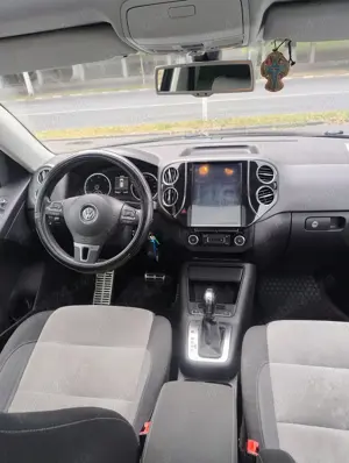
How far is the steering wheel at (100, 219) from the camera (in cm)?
100.8
